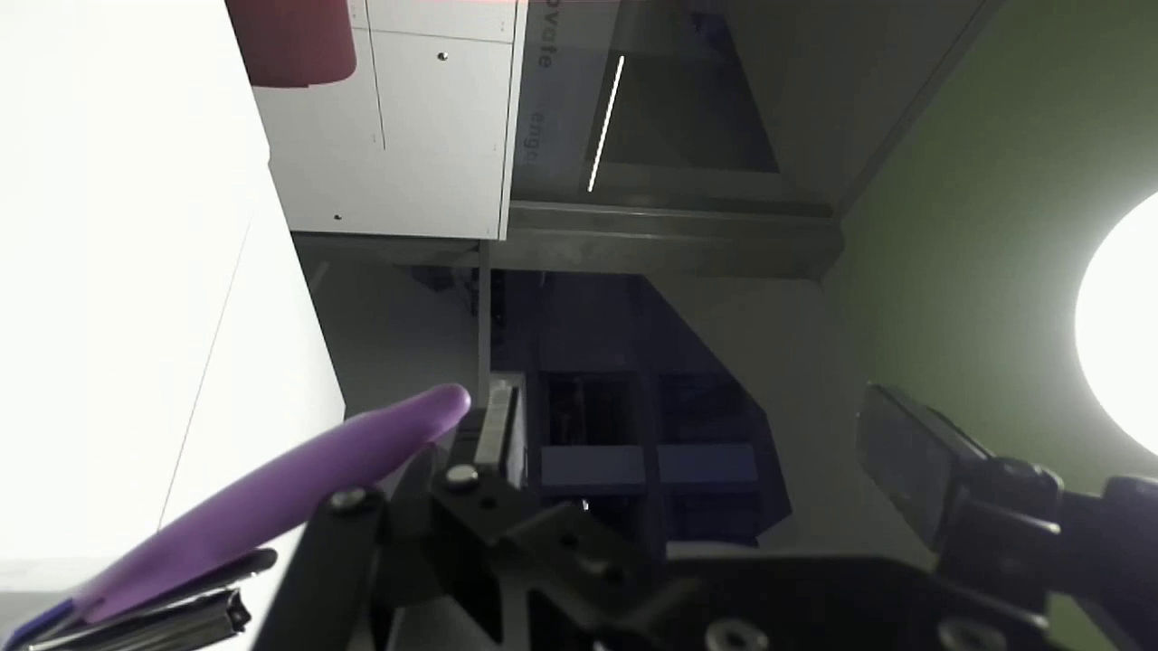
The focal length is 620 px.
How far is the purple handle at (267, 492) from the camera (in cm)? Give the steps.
Real size ~ 2.3 cm
Endpoints: (255, 470), (288, 530)
Apparent size = sqrt((288 - 255)**2 + (530 - 470)**2) = 68 px
Depth = focal length * real size / apparent size = 620 * 2.3 / 68 = 21.0 cm
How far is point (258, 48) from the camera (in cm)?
120.1
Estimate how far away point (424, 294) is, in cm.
261.7
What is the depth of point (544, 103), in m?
2.344
